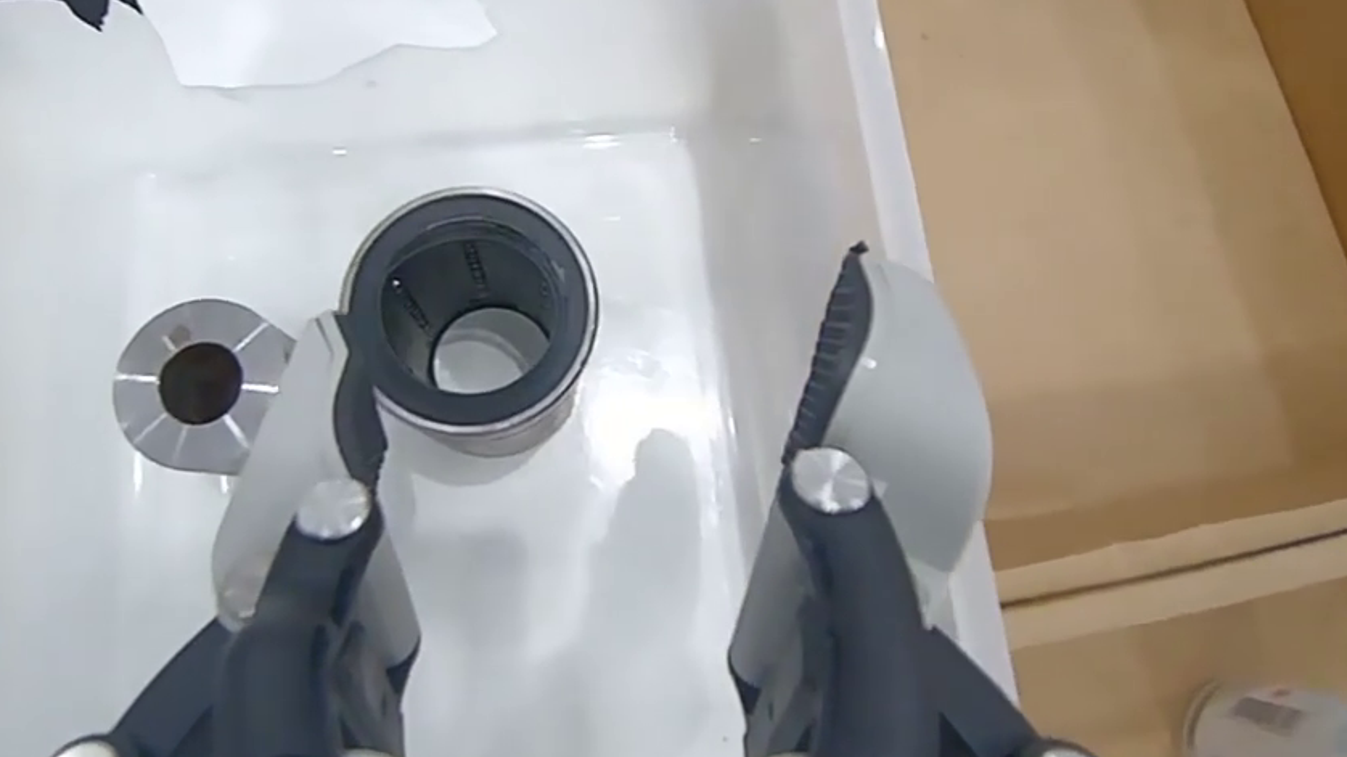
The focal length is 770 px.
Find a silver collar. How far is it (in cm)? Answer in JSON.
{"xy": [196, 399], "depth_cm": 17.2}
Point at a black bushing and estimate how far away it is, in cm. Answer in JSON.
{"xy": [470, 330], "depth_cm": 21.5}
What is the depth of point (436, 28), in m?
0.187
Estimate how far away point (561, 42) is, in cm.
19.8
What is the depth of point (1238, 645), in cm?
21.3
